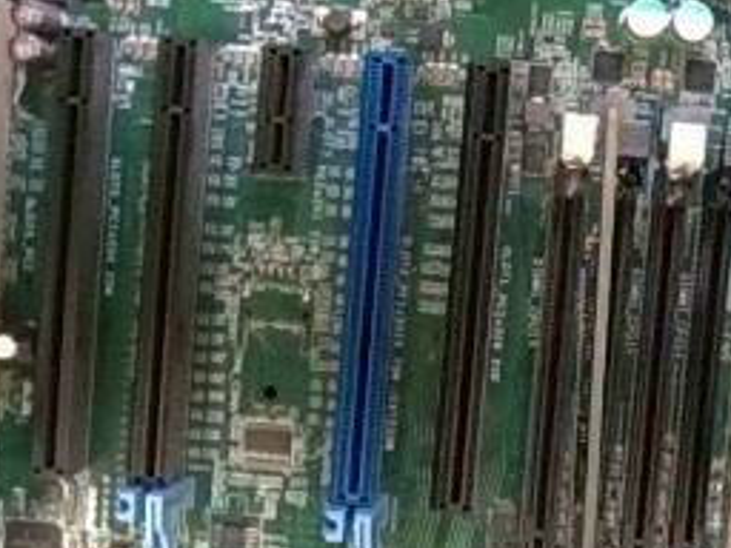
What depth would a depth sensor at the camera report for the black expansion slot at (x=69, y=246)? 21.8 centimeters
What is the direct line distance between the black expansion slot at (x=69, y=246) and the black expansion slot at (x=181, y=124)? 3.2 centimeters
